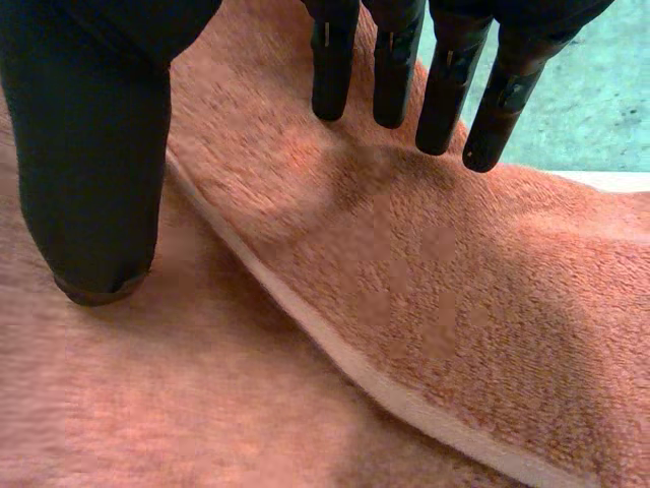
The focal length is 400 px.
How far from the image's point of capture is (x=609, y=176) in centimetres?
51.6

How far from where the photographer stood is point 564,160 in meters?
0.56

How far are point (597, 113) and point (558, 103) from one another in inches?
1.97

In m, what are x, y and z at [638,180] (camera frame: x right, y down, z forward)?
(0.391, -0.074, 0.489)

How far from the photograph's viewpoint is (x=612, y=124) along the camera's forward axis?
1.722ft

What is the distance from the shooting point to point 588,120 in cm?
53.6

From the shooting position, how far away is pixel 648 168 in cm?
52.0

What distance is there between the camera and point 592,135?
53.9 cm

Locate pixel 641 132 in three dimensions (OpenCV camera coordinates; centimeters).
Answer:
(41.5, -14.0, 51.4)

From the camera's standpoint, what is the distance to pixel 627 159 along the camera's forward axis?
52.9cm

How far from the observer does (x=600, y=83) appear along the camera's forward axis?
51.8cm

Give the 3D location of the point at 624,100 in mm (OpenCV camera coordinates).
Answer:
(391, -181, 512)

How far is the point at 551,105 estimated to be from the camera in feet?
1.81
